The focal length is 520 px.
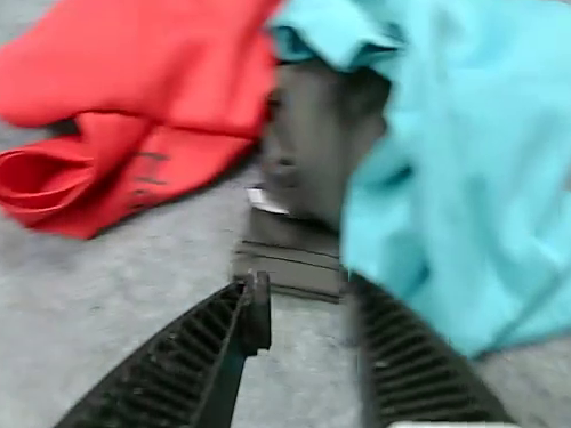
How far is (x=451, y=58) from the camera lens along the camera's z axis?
24.8cm

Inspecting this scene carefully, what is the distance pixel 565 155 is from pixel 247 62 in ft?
0.53

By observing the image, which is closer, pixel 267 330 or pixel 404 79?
pixel 267 330

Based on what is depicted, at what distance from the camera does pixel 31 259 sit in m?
0.26

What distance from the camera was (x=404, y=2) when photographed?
0.772 ft

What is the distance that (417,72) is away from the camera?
0.23 m

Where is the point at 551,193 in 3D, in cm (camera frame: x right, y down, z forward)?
(12.5, -1.0, 24.5)

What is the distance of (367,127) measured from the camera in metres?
0.24

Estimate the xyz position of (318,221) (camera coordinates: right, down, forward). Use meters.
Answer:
(0.015, 0.004, 0.245)

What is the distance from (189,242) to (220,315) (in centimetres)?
14.4

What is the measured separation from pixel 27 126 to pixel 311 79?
13.4 cm

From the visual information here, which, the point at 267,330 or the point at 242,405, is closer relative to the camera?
the point at 267,330

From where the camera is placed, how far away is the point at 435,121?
0.23 m

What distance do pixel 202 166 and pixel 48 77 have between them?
0.08 m

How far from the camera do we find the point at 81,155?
0.24 metres

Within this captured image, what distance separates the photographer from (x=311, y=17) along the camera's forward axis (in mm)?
236

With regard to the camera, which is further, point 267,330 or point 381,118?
point 381,118

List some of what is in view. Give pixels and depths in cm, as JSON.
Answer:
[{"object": "dark shirt", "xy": [314, 140], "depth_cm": 23.0}, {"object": "red shirt", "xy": [144, 62], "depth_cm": 24.5}, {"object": "teal shirt", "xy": [474, 140], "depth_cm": 23.7}]
